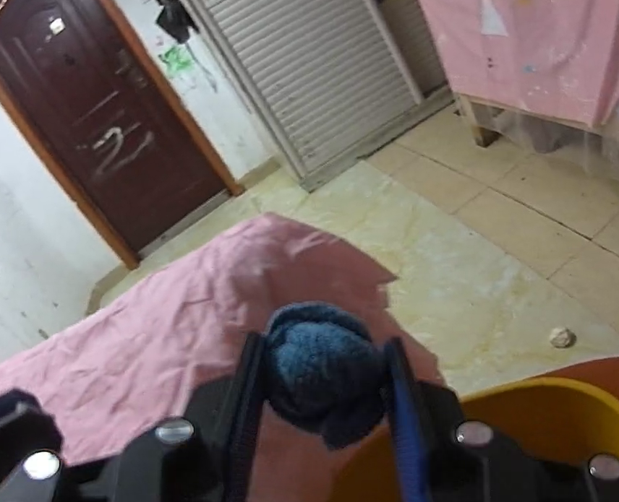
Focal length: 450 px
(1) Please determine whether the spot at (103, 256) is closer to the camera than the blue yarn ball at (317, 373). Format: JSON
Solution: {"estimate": false}
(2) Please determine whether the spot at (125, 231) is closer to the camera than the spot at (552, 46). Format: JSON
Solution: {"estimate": false}
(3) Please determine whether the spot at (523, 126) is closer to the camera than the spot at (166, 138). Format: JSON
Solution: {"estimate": true}
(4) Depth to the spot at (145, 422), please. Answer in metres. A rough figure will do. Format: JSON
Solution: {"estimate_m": 0.2}
